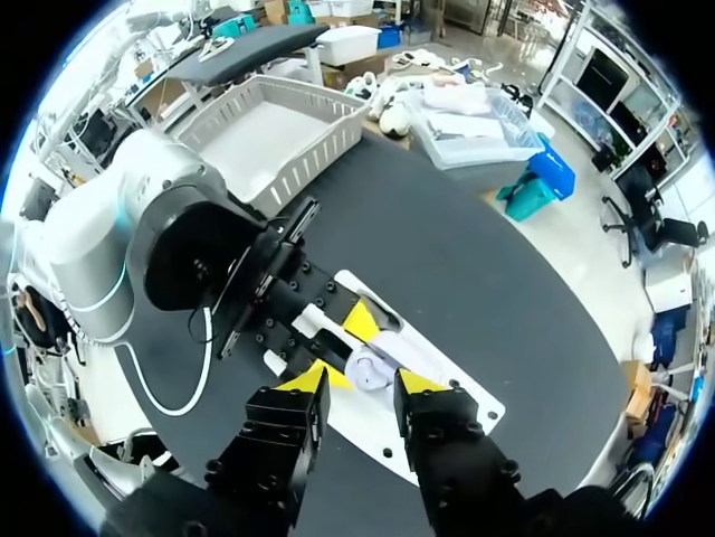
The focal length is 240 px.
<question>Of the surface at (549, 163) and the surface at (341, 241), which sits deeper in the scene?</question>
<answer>the surface at (549, 163)</answer>
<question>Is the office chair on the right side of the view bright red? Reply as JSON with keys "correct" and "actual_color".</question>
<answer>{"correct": false, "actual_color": "black"}</answer>
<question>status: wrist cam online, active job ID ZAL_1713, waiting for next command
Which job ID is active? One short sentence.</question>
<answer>The active job ID is ZAL_1713.</answer>
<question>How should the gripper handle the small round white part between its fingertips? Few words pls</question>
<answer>Grip gently, keep it level</answer>
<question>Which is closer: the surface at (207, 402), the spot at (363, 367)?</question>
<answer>the spot at (363, 367)</answer>
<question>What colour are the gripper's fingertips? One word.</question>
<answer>Yellow</answer>
